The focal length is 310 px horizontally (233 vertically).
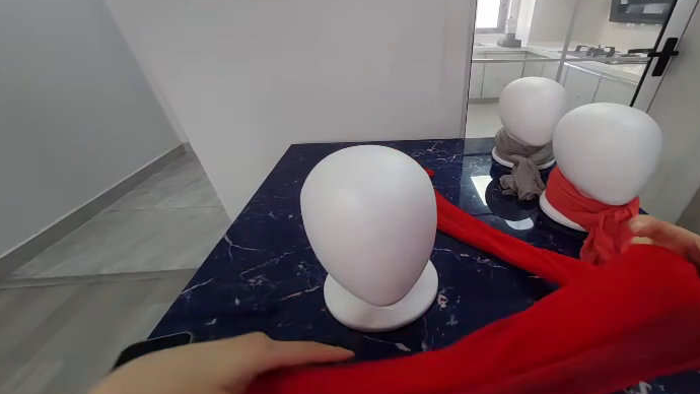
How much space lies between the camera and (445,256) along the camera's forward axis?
0.553 metres

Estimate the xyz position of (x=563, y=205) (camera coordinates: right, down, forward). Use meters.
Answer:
(0.387, 0.028, 0.535)

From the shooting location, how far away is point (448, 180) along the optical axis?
0.707 m

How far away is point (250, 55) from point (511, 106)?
2.121ft

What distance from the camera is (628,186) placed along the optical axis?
1.383 ft

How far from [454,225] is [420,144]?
414 millimetres

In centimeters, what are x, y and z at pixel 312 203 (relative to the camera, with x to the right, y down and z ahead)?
(-3.8, 0.7, 37.8)

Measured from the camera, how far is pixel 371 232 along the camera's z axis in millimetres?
345

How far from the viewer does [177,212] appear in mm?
2120

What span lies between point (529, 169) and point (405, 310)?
452mm

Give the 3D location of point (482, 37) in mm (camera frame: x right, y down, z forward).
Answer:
(1309, -2104, 2615)

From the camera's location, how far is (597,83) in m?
1.714

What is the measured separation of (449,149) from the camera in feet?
2.778

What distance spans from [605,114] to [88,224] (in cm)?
233.4

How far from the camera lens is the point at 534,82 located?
0.592m

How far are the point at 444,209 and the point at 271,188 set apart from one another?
0.413 m

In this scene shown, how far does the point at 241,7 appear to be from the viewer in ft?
2.140

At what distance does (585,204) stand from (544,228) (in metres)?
0.098
